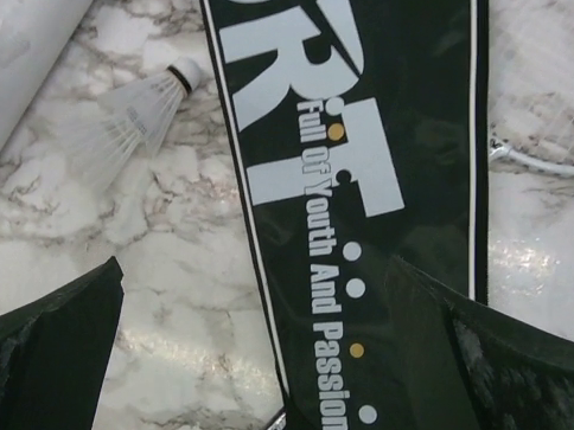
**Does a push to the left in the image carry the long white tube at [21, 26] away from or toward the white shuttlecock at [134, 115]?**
Away from.

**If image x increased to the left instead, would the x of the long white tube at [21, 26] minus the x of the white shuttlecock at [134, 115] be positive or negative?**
Positive.

